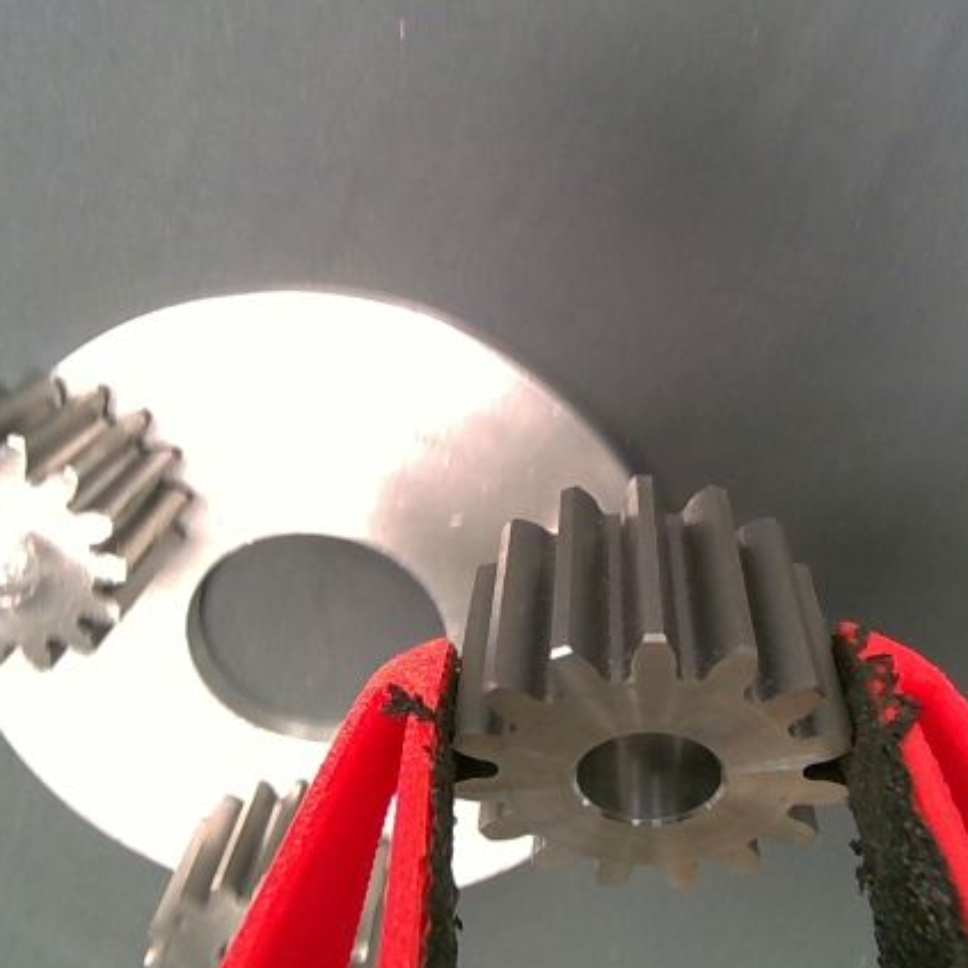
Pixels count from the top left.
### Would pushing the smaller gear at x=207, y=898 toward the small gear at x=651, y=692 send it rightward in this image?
yes

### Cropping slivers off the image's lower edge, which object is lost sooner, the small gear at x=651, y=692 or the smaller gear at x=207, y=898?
the smaller gear

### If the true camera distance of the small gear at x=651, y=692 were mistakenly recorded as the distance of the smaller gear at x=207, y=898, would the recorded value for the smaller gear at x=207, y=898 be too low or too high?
too low

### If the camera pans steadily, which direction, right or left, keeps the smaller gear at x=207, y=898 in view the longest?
left

